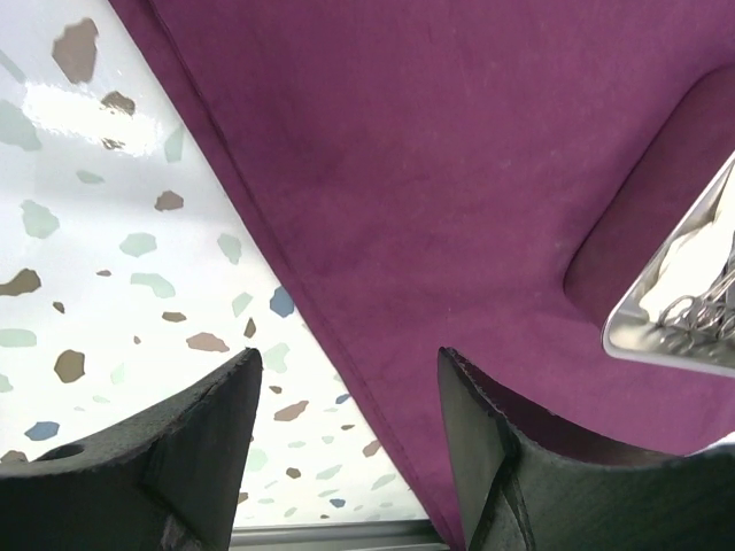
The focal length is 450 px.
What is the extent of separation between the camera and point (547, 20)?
0.181 m

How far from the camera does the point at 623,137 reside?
223 mm

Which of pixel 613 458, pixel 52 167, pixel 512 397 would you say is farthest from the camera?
pixel 52 167

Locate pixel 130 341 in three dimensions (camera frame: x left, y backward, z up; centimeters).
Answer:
(11.4, -20.7, -2.9)

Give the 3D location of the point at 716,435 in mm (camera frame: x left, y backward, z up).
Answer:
(-357, -463, -164)

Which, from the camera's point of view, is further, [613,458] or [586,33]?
[586,33]

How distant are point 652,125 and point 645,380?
22.5 cm

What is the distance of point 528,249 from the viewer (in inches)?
9.70

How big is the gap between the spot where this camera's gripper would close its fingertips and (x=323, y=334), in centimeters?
9.1

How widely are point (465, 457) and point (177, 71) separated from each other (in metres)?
0.154

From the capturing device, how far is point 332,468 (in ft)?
1.006

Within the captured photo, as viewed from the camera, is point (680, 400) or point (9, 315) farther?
point (680, 400)

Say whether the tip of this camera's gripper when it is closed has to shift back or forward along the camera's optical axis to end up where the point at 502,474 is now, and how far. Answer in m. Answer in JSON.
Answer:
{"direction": "back", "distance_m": 0.068}

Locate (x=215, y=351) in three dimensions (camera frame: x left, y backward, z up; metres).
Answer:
(0.080, -0.224, -0.036)

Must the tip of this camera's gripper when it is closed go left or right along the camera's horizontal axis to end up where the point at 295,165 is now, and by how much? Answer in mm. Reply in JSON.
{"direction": "left", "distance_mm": 25}

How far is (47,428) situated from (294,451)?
134mm

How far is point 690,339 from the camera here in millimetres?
331

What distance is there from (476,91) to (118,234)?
0.159 metres

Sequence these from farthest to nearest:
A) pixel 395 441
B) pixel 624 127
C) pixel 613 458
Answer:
pixel 395 441
pixel 624 127
pixel 613 458

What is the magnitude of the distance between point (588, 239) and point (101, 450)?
252 millimetres

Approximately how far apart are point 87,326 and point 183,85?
11.5 cm

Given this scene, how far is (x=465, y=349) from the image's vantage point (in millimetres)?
277

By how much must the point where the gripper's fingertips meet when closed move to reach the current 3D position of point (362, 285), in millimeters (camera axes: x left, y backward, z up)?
(-2, -79, 21)

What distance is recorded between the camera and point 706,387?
399 millimetres

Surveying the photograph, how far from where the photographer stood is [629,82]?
207mm

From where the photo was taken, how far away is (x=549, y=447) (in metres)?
0.071

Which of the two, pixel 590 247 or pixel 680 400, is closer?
pixel 590 247
